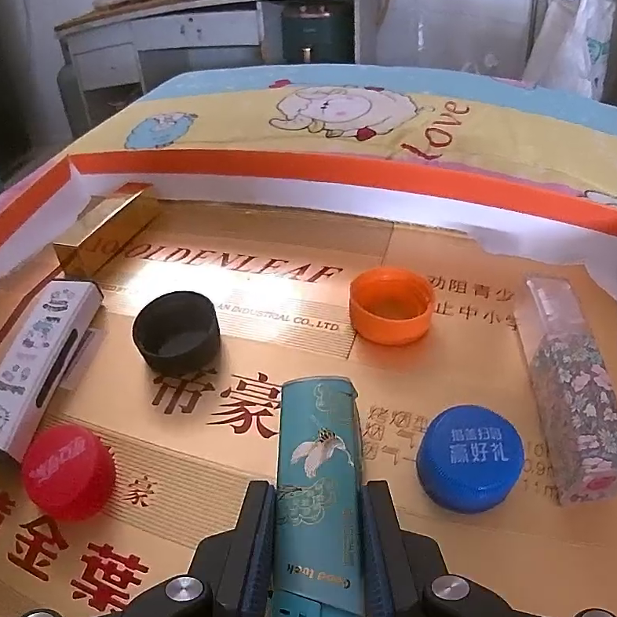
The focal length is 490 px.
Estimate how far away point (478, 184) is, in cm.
18.6
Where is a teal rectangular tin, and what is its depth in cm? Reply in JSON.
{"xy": [319, 603], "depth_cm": 10.3}
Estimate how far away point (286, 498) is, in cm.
12.2
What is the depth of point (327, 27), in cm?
134.2
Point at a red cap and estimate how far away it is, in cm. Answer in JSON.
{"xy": [66, 469], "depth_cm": 12.8}
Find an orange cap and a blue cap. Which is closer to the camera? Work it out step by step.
Orange cap: pixel (389, 302), depth ≈ 17.5 cm
Blue cap: pixel (472, 454), depth ≈ 12.4 cm
Comparison: 12.4 < 17.5
Closer: blue cap
